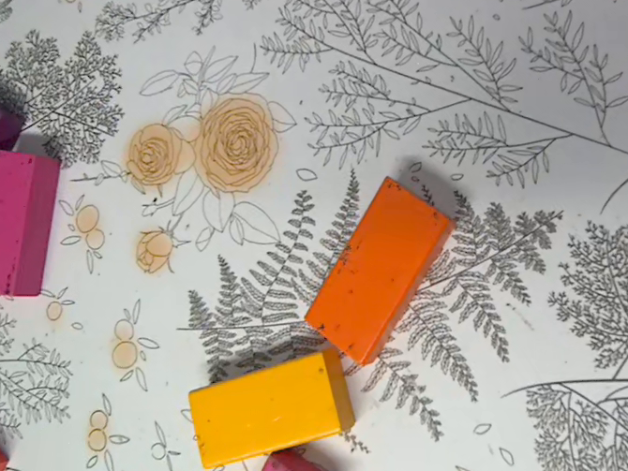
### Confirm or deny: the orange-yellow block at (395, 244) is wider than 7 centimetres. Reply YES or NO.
NO

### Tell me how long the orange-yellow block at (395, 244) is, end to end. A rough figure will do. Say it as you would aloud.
six centimetres

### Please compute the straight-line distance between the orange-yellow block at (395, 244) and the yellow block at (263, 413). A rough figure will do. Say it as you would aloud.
eight centimetres

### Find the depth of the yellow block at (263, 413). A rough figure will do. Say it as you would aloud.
twenty-four centimetres

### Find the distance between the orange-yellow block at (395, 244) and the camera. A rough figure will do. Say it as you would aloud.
twenty-three centimetres

